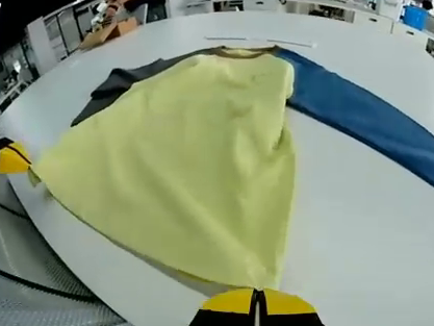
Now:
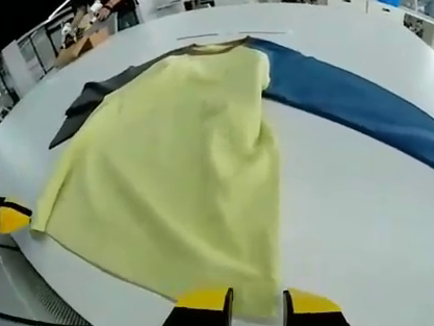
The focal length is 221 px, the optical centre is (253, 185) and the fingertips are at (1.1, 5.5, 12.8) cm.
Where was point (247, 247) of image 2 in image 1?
[261, 241]
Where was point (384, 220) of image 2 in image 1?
[386, 231]
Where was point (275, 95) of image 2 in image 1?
[297, 105]
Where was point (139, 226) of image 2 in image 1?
[158, 209]
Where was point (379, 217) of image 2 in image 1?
[382, 227]
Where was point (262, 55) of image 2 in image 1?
[288, 66]
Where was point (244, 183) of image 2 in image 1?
[262, 183]
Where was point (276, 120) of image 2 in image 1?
[296, 128]
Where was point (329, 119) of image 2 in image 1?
[346, 133]
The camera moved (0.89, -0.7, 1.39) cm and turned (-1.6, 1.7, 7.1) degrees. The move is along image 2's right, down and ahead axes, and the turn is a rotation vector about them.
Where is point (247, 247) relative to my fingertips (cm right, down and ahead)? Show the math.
Match in image 1: (261, 241)
Lens distortion: small
Corrected for the turn = (261, 241) rotated by (1.6, -1.7, -7.1) degrees = (261, 233)
Parallax in x = 261 - 247 = 14 px
Pixels from centre = 261 - 253 = 8 px
Depth = (focal length · move right - pixels from centre · move ahead) / parallax = (221 · 0.89 - 8 · 1.39) / 14 = (196.69 - 11.12) / 14 = 185.57 / 14 = 13.3 cm
Right of the camera = (x - centre x) · depth / focal length = (247 - 253) · 13.3 / 221 = -0.4 cm
Down from the camera = (y - centre y) · depth / focal length = (247 - 185) · 13.3 / 221 = 3.7 cm
From the fingertips = (right, down, depth) - fingertips = (-0.4, 3.7, 13.3) - (1.1, 5.5, 12.8) = (-1.5, -1.8, 0.5) cm
Would closing now pinch that exact spot? maybe
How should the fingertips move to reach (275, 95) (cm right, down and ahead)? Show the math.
Match in image 1: (297, 105)
Lens distortion: small
Corrected for the turn = (297, 105) rotated by (1.6, -1.7, -7.1) degrees = (280, 94)
Parallax in x = 280 - 275 = 5 px, too small to triangulate
Depth ≈ 23.6 cm
Right of the camera ≈ 2.6 cm
Down from the camera ≈ -10.2 cm
From the fingertips = (right, down, depth) - fingertips = (2.6, -10.2, 23.6) - (1.1, 5.5, 12.8) = (1.5, -15.7, 10.8) cm
Would closing now pinch that exact spot? no
